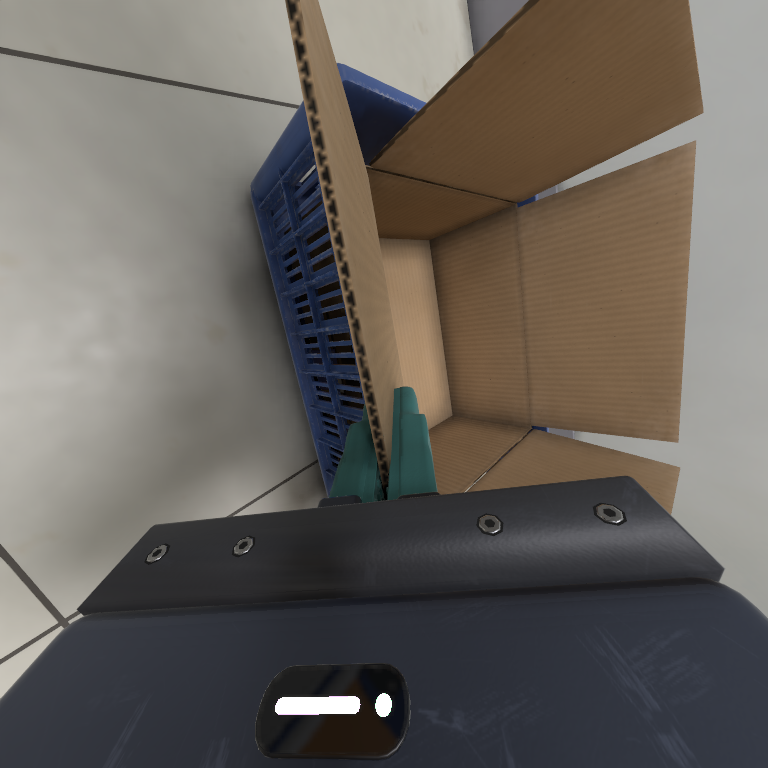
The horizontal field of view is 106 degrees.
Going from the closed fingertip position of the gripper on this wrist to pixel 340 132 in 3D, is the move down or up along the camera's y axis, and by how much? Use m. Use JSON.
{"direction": "up", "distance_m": 0.095}

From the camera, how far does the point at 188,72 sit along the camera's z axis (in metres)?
0.26

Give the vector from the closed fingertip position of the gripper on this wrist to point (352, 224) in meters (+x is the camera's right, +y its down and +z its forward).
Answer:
(-0.015, -0.063, -0.058)

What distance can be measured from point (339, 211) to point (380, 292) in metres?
0.08

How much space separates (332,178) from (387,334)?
8.9cm

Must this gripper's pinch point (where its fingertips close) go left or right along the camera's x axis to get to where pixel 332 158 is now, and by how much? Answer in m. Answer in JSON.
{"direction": "left", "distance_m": 0.019}

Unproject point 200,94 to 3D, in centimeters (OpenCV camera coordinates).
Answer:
(-17.2, -27.1, 27.0)

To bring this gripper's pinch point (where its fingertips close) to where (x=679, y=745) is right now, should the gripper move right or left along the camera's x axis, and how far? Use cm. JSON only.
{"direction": "right", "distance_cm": 2.4}

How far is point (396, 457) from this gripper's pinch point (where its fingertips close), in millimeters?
56

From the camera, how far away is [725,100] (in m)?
0.37

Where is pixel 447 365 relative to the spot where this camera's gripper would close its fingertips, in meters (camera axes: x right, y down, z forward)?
(0.106, -0.044, 0.352)

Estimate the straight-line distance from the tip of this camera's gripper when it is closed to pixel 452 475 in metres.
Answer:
0.23

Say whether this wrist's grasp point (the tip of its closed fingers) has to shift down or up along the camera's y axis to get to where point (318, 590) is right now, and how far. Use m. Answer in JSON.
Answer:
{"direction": "down", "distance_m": 0.024}

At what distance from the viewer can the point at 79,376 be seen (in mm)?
231

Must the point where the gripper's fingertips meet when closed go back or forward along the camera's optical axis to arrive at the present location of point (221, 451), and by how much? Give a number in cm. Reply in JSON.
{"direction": "forward", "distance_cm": 14.9}

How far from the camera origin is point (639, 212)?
0.943 feet

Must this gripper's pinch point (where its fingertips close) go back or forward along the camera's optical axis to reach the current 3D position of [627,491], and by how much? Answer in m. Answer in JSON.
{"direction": "back", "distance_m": 0.098}

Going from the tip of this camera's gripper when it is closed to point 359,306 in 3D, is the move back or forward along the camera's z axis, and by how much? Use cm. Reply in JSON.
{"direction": "back", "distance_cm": 6.8}

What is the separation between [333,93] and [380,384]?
95 millimetres

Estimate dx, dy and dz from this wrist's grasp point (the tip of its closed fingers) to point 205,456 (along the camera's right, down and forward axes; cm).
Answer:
(-18.6, 6.2, 14.0)
